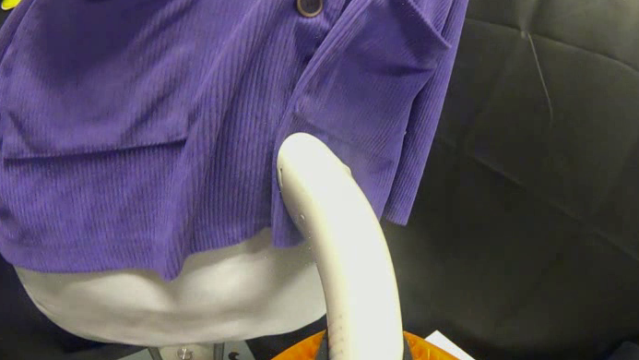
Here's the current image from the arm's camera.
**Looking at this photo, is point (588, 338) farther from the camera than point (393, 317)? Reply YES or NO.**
YES.

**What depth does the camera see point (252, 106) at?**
Roughly 146 millimetres.

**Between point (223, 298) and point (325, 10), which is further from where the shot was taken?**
Point (223, 298).

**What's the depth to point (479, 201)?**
Roughly 574 millimetres.

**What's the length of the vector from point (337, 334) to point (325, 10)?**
Roughly 183 millimetres.

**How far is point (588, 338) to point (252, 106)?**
Roughly 736 millimetres.

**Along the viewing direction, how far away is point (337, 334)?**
Roughly 104 millimetres.

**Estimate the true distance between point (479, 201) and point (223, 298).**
Roughly 565 millimetres.

